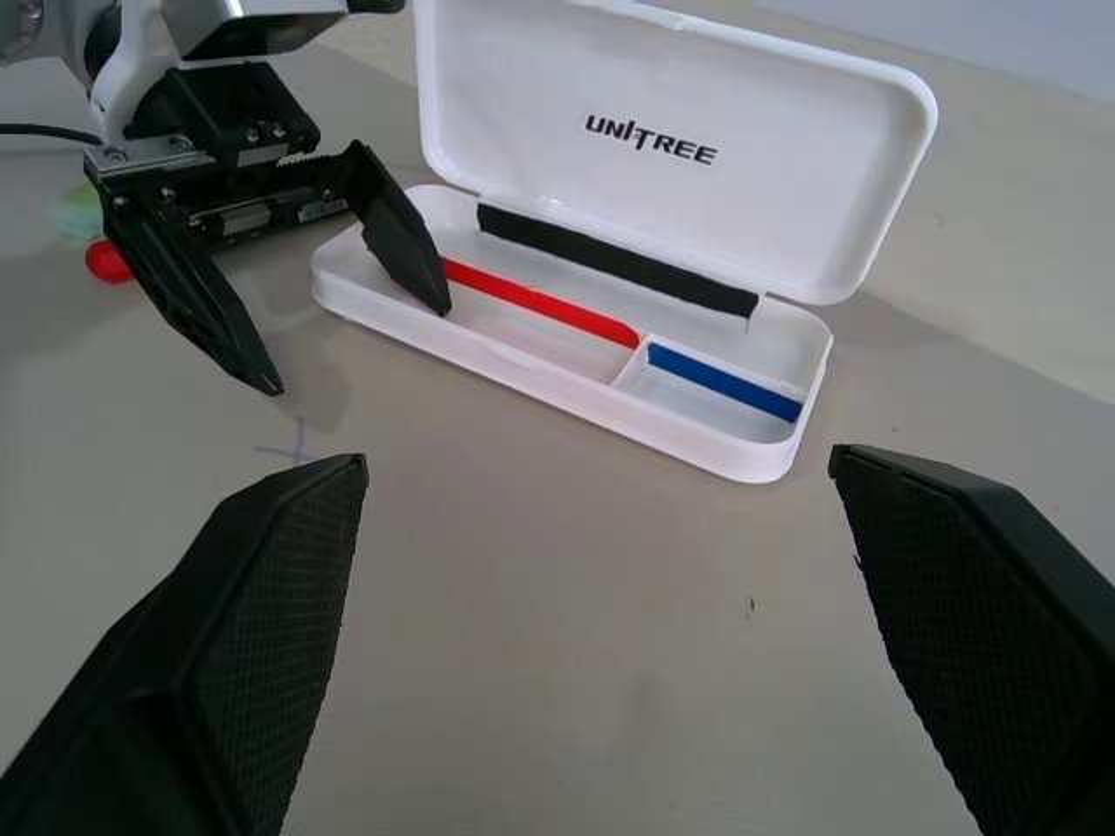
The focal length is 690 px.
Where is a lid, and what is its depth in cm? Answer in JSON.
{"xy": [744, 157], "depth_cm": 25.7}
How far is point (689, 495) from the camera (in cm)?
22.5
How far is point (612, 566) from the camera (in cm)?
20.3
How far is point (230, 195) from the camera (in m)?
0.271
